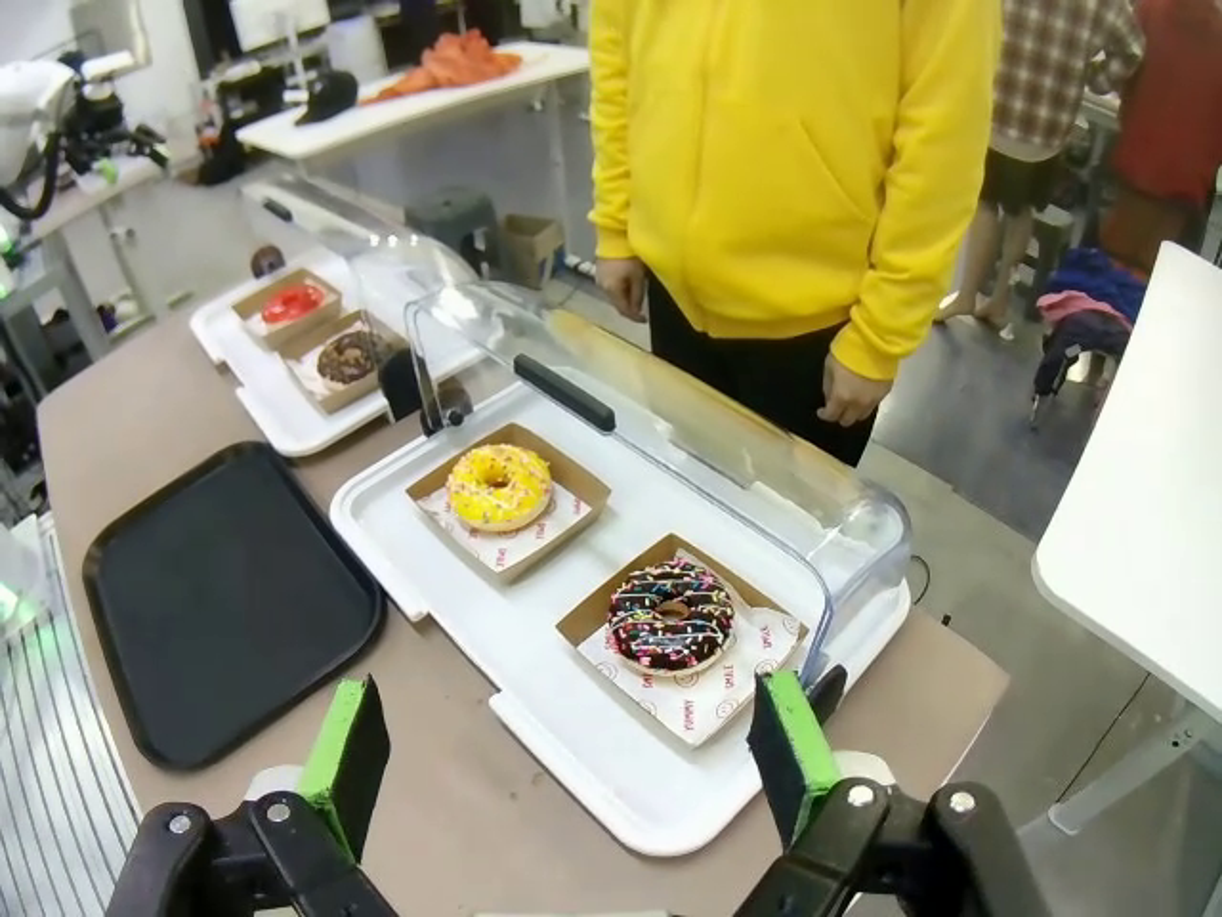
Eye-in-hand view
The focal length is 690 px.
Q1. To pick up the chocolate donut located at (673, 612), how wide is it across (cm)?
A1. 9cm

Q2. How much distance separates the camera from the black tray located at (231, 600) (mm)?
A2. 566mm

